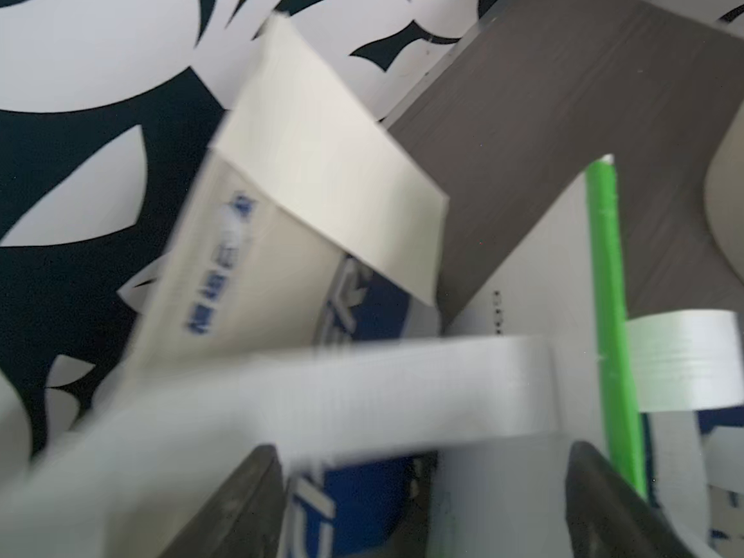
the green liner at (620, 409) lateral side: right
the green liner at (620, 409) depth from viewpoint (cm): 10
